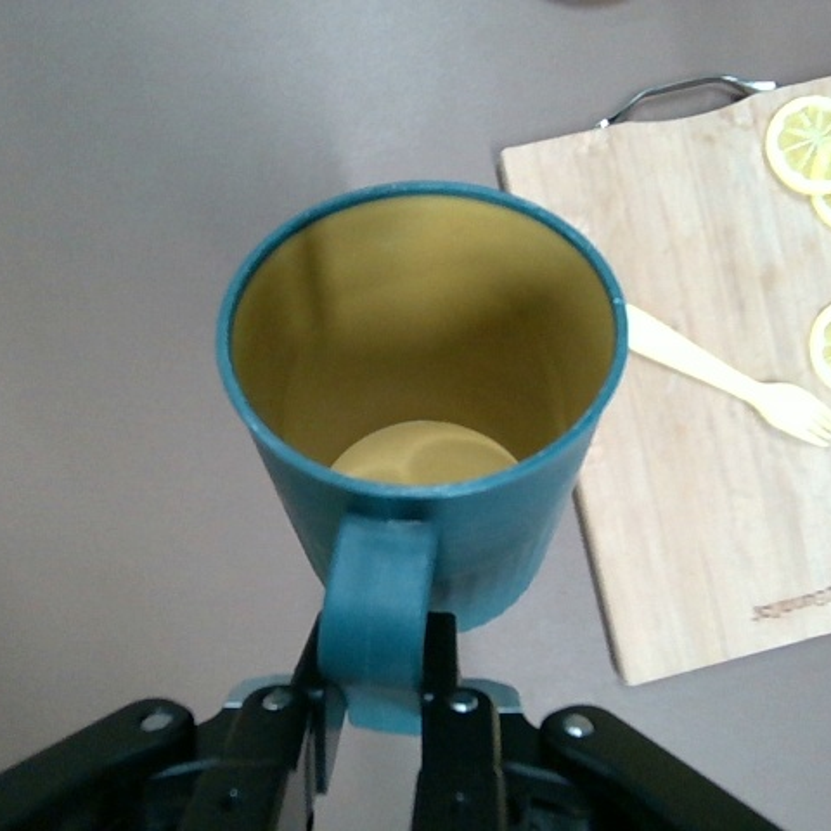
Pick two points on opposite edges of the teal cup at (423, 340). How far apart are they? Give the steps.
True span ≈ 10.6 cm
Edges: (371, 187), (512, 603)
Apparent span = sqrt((512 - 371)^2 + (603 - 187)^2) = 439 px
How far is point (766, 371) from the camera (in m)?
0.40
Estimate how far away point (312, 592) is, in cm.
40.5
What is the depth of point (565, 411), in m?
0.17
